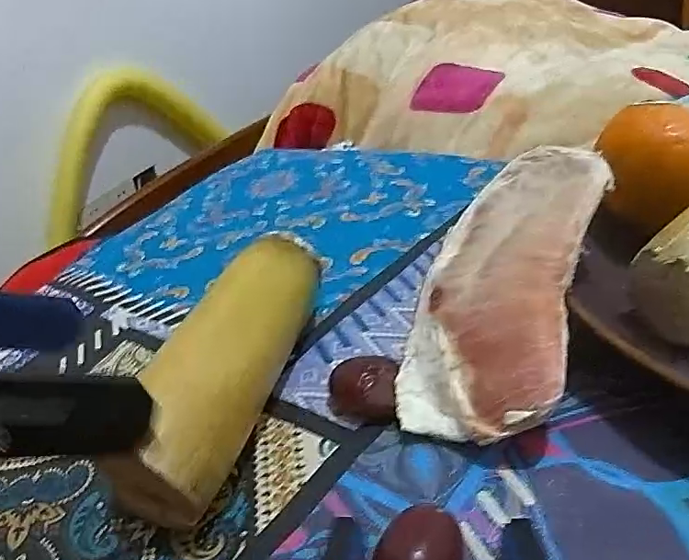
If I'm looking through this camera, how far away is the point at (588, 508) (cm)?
11.9 centimeters

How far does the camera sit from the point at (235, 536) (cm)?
13.2 centimeters

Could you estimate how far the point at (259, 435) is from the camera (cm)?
16.4 centimeters

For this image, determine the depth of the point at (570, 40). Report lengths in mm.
702 millimeters

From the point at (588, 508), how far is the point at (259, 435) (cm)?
9.6 centimeters

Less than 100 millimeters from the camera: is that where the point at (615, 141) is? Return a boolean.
False

